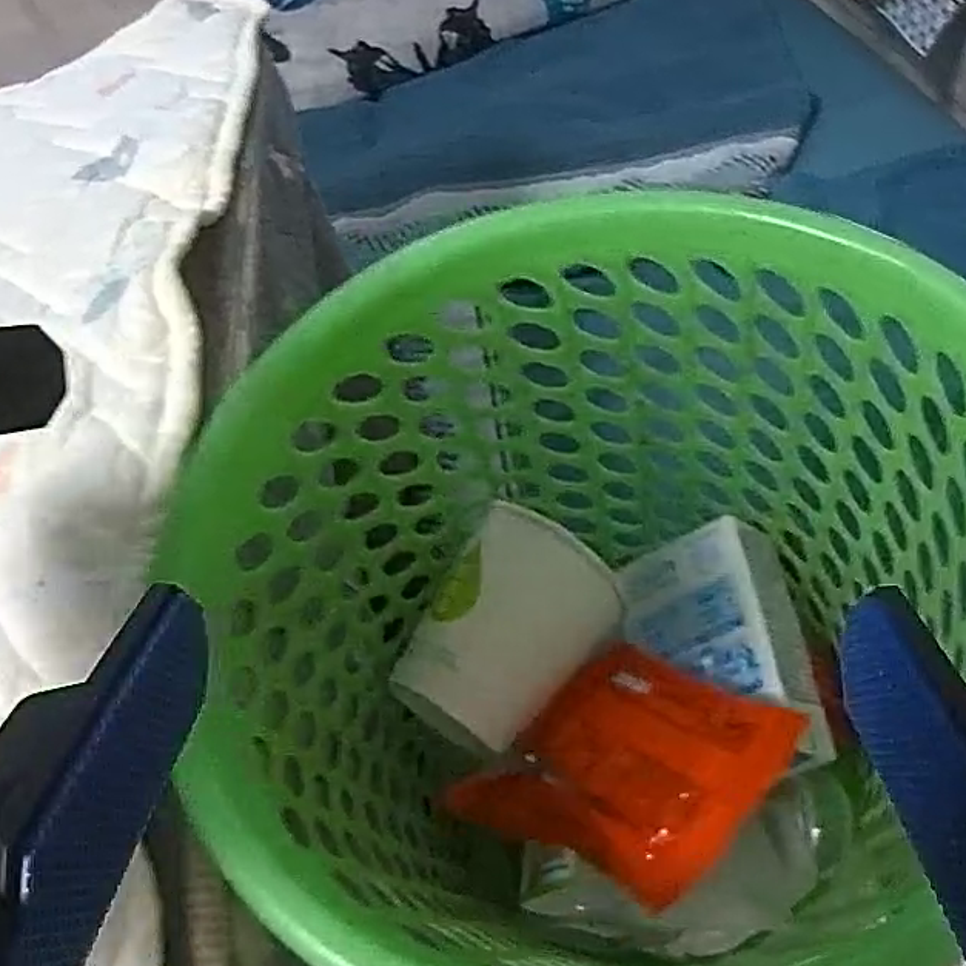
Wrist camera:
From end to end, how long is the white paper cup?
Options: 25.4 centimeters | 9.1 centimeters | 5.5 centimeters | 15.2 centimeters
9.1 centimeters
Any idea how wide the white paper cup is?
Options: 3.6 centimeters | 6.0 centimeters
6.0 centimeters
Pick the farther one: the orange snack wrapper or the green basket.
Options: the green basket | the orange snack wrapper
the green basket
